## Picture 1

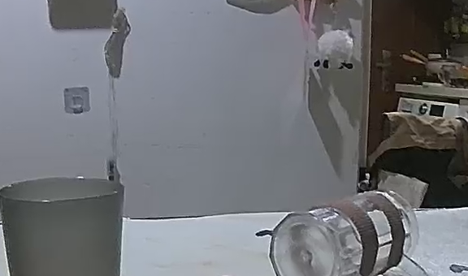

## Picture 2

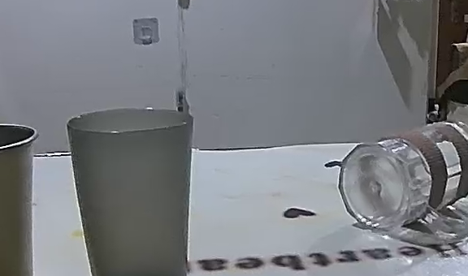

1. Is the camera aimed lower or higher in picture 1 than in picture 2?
higher
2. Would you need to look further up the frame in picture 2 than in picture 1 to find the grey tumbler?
yes
